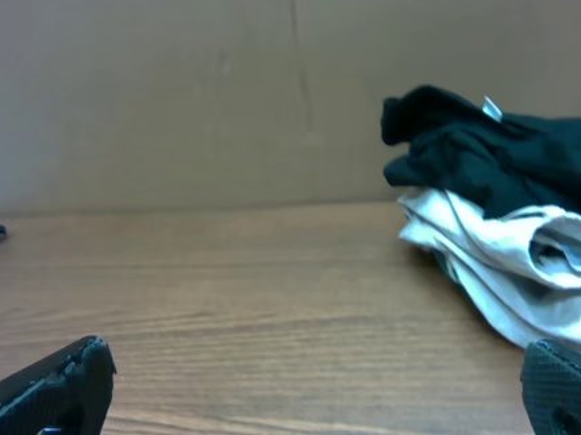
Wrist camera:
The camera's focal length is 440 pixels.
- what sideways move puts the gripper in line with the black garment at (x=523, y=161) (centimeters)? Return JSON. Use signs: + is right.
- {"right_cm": 16.0}
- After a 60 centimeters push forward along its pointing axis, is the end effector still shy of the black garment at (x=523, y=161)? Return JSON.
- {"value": false}
